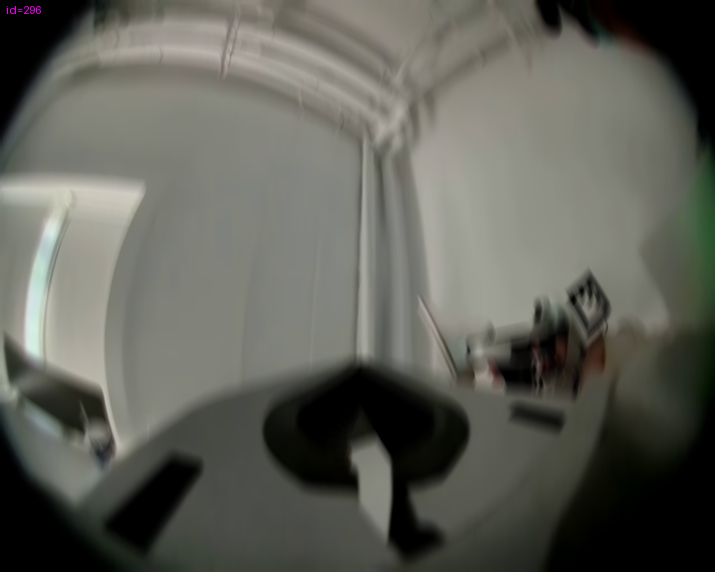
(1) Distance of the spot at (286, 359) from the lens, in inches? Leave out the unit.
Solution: 25.3
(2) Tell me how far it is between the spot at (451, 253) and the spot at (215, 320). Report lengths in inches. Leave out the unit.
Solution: 53.8
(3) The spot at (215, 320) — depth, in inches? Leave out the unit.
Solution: 20.0
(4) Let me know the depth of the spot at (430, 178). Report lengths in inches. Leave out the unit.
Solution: 52.3
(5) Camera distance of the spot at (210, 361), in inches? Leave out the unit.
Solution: 18.2
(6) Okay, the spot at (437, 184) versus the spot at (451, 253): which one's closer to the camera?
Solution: spot at (451, 253)
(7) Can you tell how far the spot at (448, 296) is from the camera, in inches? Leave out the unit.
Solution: 41.2
